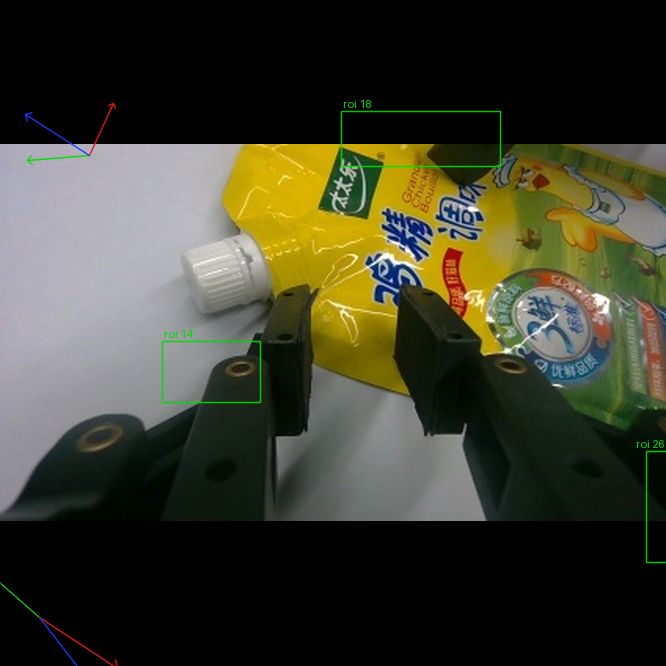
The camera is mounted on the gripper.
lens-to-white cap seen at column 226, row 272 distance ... 104 mm.
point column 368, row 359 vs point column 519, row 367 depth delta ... 33 mm.
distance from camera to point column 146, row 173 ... 134 mm.
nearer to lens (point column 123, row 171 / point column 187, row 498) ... Point column 187, row 498.
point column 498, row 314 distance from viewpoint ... 104 mm.
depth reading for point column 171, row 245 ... 120 mm.
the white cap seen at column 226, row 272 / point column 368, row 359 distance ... 50 mm.
